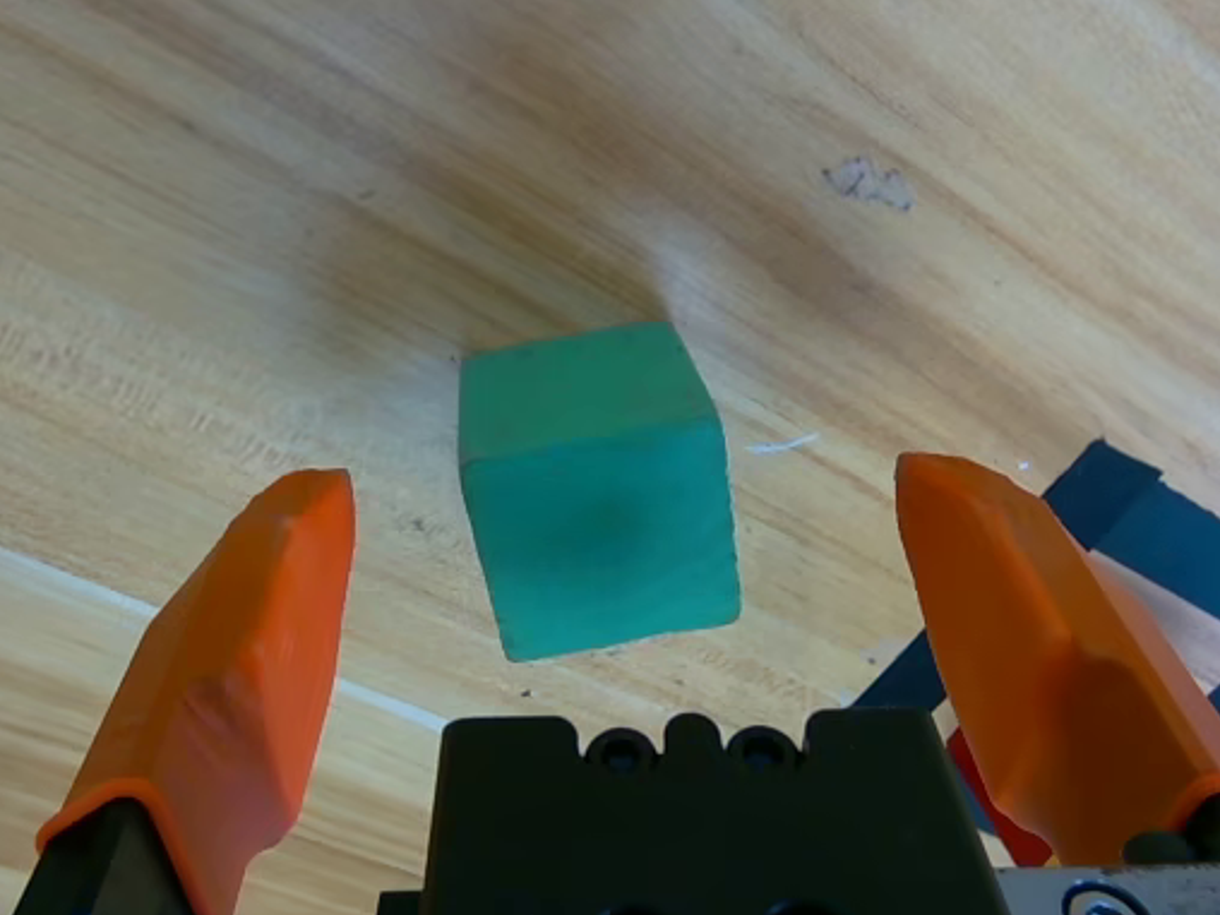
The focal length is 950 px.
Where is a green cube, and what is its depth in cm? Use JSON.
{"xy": [589, 435], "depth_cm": 14.2}
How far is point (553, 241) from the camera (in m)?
0.17
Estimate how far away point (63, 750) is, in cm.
21.2
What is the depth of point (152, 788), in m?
0.08
